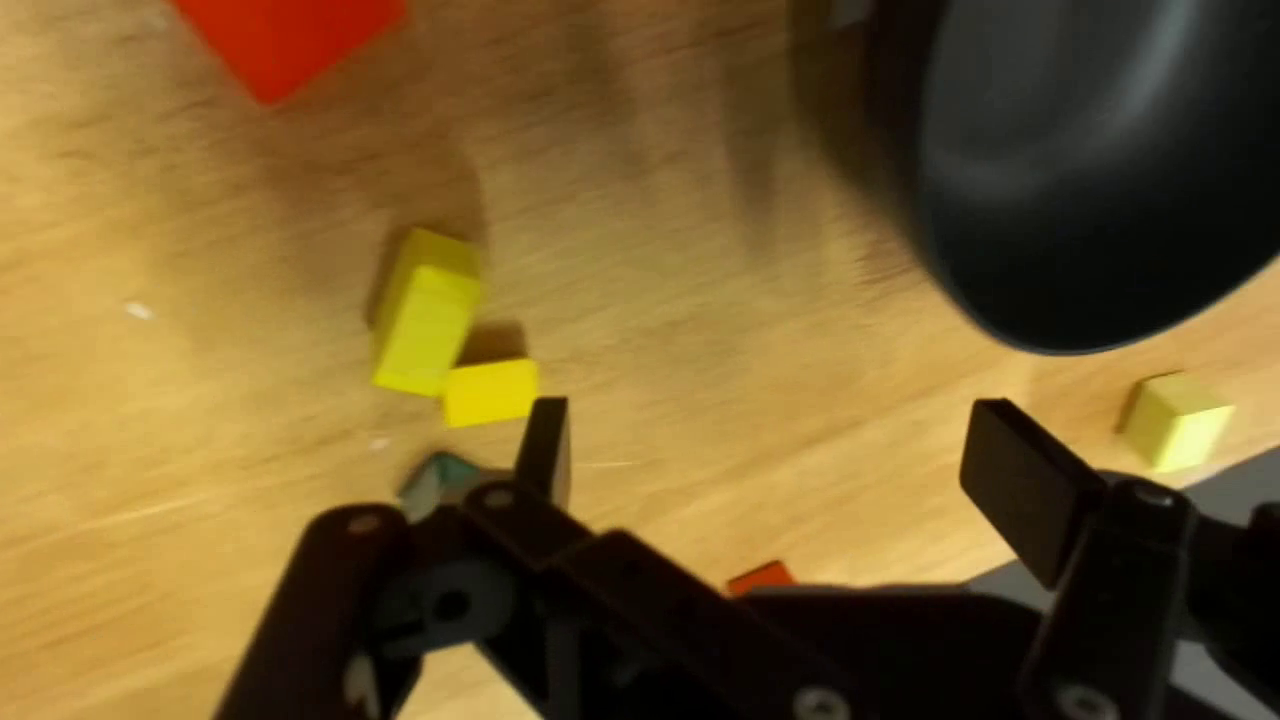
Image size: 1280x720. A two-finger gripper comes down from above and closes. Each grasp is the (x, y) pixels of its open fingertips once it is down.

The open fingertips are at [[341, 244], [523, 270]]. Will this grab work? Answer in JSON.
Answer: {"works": true}

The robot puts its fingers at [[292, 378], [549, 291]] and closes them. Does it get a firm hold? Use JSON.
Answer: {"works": true}

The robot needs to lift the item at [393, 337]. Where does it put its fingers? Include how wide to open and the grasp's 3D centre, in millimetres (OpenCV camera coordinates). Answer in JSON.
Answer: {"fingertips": [[355, 232], [504, 427]], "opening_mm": 80, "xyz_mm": [-62, -7, 220]}

